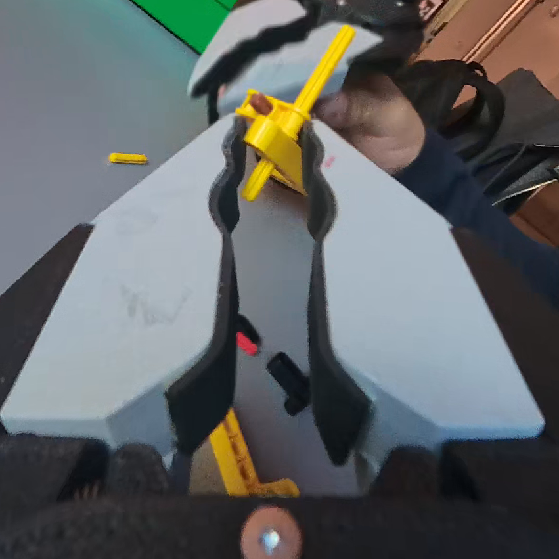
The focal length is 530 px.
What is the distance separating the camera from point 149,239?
0.091 meters

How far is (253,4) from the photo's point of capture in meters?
0.240

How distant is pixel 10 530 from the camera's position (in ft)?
0.186

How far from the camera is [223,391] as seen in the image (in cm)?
8.1

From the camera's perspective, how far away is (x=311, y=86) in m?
0.142

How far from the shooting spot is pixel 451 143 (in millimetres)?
1317

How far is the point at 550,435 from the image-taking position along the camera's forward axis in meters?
0.068

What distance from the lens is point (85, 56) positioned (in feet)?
1.054

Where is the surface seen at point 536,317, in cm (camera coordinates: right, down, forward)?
(3.8, 0.4, 8.0)

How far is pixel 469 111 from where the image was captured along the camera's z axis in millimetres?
1313
